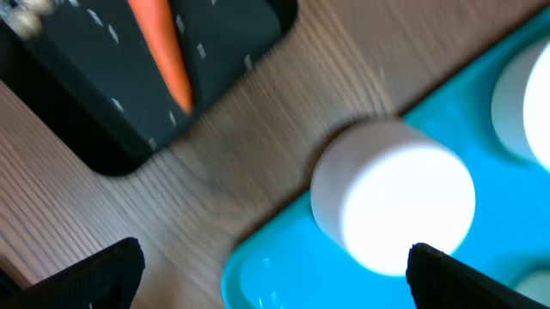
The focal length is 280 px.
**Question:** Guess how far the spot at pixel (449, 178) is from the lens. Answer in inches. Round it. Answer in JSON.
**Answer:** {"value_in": 7}

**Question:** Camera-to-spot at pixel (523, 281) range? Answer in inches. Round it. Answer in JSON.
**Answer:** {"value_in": 10}

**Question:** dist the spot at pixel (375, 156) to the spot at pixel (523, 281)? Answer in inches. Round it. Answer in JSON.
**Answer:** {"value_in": 8}

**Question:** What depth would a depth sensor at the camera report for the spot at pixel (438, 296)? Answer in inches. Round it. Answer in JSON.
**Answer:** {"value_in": 3}

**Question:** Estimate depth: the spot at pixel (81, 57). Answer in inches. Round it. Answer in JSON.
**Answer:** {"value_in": 9}

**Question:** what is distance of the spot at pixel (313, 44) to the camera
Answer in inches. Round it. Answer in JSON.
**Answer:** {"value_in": 9}

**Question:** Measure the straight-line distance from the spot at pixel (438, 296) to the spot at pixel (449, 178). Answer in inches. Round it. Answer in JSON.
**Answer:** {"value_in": 5}

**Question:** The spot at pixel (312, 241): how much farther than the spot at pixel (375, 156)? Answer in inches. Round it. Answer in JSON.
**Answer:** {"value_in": 3}

